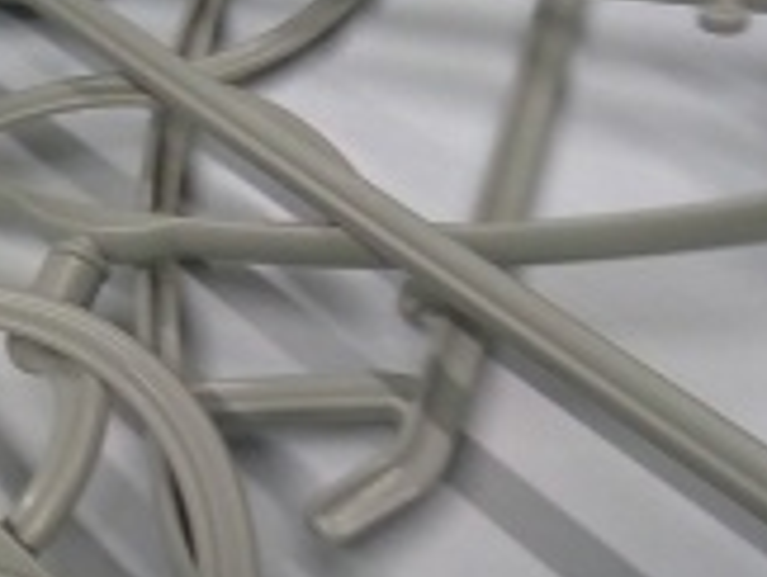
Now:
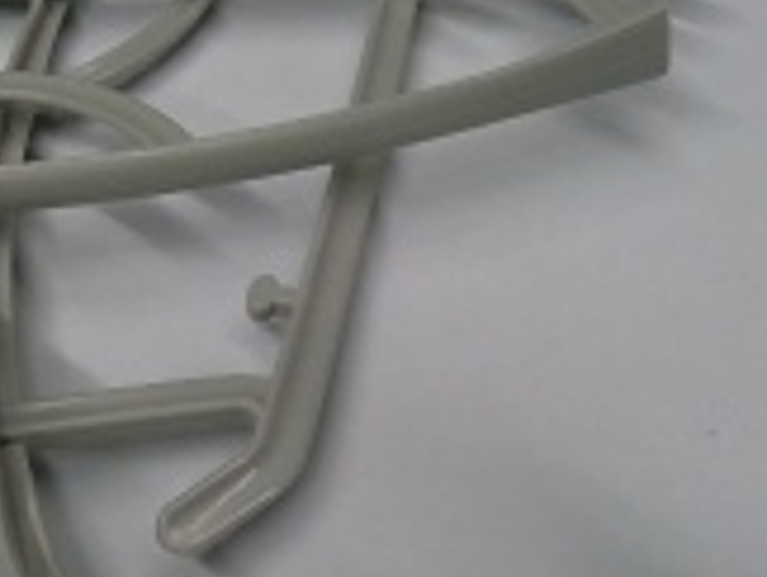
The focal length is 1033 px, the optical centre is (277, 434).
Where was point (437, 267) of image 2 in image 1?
[582, 279]
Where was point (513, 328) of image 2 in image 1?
[652, 348]
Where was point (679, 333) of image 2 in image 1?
out of view
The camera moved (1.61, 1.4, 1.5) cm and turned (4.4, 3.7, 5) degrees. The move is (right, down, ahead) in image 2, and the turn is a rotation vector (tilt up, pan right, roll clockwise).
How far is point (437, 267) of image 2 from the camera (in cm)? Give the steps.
In image 1: (582, 279)
Lens distortion: small
With the camera's turn undone = (582, 279) rotated by (-4.4, -3.7, -5) degrees = (498, 339)
Shift in y = 339 - 267 = 72 px
Pixels from centre = 339 - 434 = -95 px
Depth = (focal length × move down - pixels from centre × move ahead) / shift = (1033 × 1.4 - (-95) × 1.5) / 72 = (1446.2 - (-142.5)) / 72 = 1588.7 / 72 = 22.1 cm
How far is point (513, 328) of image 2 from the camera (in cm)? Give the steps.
In image 1: (652, 348)
Lens distortion: small
With the camera's turn undone = (652, 348) rotated by (-4.4, -3.7, -5) degrees = (571, 400)
Shift in y = 400 - 328 = 72 px
Pixels from centre = 400 - 434 = -34 px
Depth = (focal length × move down - pixels from centre × move ahead) / shift = (1033 × 1.4 - (-34) × 1.5) / 72 = (1446.2 - (-51)) / 72 = 1497.2 / 72 = 20.8 cm
